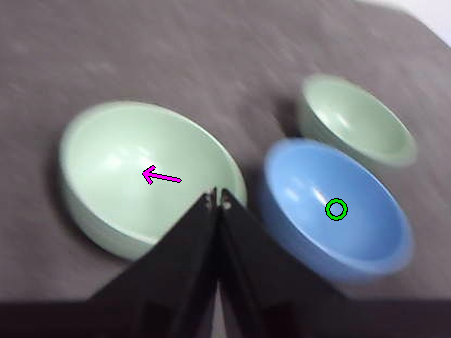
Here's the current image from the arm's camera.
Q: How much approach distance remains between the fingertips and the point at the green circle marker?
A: Roughly 30.4 cm ahead of the tips.
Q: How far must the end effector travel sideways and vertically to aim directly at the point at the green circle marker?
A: Jog 11.7 cm right and 19.3 cm down.
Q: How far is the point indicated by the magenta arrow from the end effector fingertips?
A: The gap is 29.6 cm.
